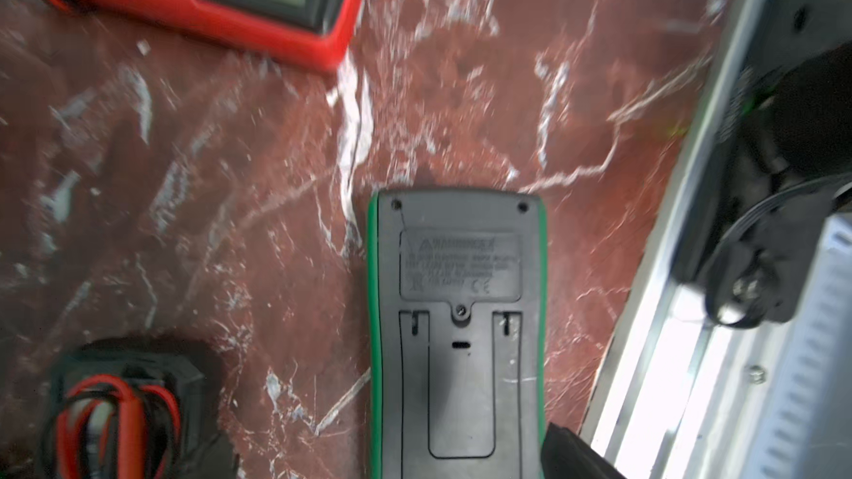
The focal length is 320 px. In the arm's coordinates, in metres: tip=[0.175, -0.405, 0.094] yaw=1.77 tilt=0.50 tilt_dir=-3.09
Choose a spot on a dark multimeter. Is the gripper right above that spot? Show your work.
Dark multimeter: at (289, 15)
Going straight down, the gripper lands at: (379, 382)
Gap right in the picture ~ -0.043 m
Gap up in the picture ~ 0.158 m
Picture right, in the arm's axes = (cos(yaw), sin(yaw)) = (cos(1.77), sin(1.77)) = (-0.198, 0.980)
Picture up, in the arm's axes = (-sin(yaw), cos(yaw)) = (-0.980, -0.198)
Move = gap right * picture right + gap up * picture up = -0.043 * (-0.198, 0.980) + 0.158 * (-0.980, -0.198) = (-0.146, -0.073) m
Target = tip + move = (0.175, -0.405) + (-0.146, -0.073) = (0.029, -0.478) m
Distance to move = sqrt((-0.146)**2 + (-0.073)**2) = 0.163 m
Lined up (within 0.02 m)? 0.163 >= 0.02, so no
